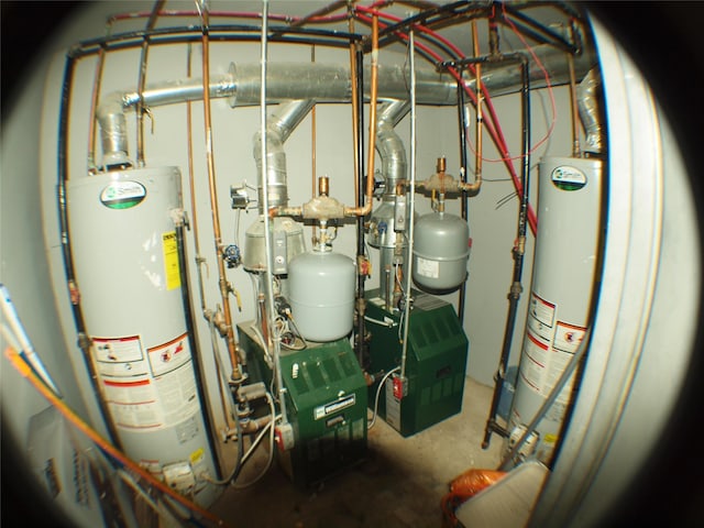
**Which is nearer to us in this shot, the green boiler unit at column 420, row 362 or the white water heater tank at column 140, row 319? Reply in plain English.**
Comparing how far the green boiler unit at column 420, row 362 and the white water heater tank at column 140, row 319 are from the camera, the nearer is the white water heater tank.

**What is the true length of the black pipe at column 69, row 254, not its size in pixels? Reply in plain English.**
Measured end to end, the black pipe at column 69, row 254 is approximately 1.56m.

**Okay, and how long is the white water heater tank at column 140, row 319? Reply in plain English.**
The estimate for the length of the white water heater tank at column 140, row 319 is 1.28m.

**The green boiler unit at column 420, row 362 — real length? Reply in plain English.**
Measured end to end, the green boiler unit at column 420, row 362 is approximately 0.81m.

